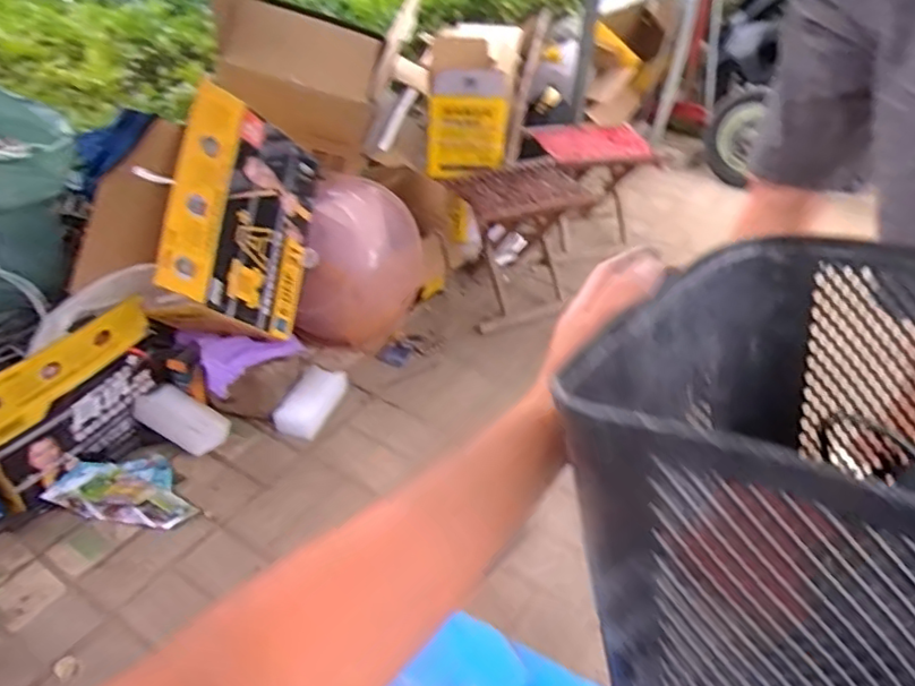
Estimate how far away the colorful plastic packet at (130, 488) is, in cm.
115.8
